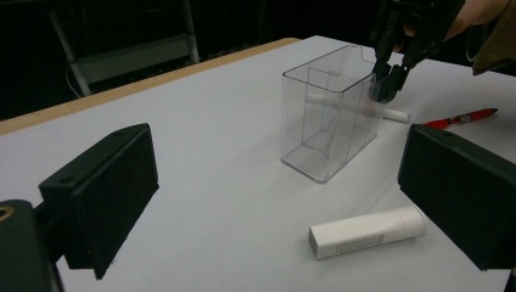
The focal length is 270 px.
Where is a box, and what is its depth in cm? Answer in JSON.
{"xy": [330, 111], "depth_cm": 22.1}
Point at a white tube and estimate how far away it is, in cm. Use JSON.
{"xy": [346, 235], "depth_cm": 19.9}
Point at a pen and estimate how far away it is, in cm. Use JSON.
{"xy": [444, 122], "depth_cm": 34.0}
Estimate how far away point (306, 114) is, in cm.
24.1
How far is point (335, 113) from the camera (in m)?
0.22
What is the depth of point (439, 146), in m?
0.08
